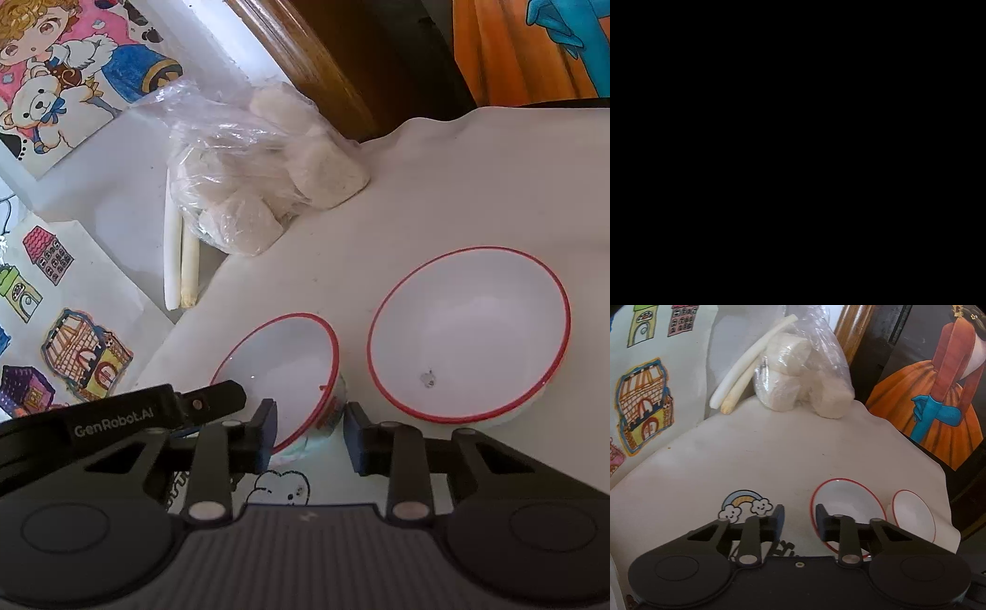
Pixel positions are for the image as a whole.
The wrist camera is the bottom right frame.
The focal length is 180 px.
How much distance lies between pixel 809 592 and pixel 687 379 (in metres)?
0.25

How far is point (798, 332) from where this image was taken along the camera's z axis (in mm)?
234

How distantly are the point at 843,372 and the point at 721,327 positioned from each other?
22.4 cm

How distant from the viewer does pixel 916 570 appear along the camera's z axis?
4.5 centimetres

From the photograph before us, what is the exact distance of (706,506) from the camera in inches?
6.34

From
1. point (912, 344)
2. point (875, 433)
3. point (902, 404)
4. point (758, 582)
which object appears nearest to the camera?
point (758, 582)

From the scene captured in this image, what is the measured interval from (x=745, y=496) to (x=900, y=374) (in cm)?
69.7

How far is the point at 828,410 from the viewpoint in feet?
1.09

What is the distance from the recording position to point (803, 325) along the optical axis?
22.9 cm

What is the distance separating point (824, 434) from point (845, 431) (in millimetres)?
61

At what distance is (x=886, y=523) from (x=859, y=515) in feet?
0.32

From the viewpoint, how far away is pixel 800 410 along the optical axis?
0.34 meters

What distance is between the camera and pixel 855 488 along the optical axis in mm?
182

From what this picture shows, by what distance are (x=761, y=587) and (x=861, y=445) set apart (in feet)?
1.05

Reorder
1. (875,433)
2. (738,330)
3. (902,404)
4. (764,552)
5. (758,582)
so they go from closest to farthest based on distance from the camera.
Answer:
(758,582)
(764,552)
(738,330)
(875,433)
(902,404)

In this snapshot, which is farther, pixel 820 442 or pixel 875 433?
pixel 875 433

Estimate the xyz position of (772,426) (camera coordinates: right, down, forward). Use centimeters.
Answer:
(-4.4, -6.6, 28.2)

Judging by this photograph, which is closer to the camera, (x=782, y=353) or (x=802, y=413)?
(x=782, y=353)

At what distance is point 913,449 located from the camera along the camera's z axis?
407 millimetres

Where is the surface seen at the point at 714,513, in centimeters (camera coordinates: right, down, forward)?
(-8.6, 4.8, 16.0)

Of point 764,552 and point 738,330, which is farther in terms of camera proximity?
point 738,330

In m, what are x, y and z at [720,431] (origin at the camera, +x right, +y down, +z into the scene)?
(-0.117, -0.051, 0.236)

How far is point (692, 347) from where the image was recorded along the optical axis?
0.498 ft
